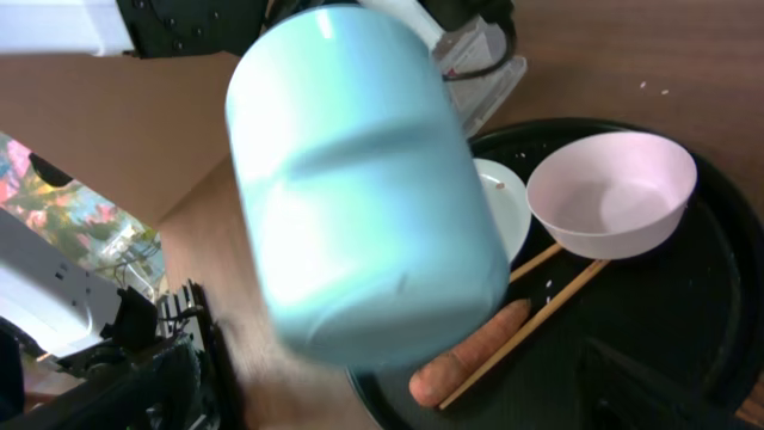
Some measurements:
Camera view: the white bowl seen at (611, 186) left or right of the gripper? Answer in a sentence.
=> Aligning the TCP with the white bowl seen at (611, 186) requires a shift to the right.
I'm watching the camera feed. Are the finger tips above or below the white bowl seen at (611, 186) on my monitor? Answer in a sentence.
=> In the frame, the finger tips are below the white bowl seen at (611, 186).
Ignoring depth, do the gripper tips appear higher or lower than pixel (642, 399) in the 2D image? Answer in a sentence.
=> The gripper tips are higher in the 2D image.
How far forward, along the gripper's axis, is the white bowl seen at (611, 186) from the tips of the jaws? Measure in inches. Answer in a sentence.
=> For the fingertips to be even with the white bowl seen at (611, 186), the arm must advance 10.5 inches.
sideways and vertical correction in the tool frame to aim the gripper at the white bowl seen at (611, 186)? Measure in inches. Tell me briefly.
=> The gripper should go 8.5 inches right and 2.1 inches down.
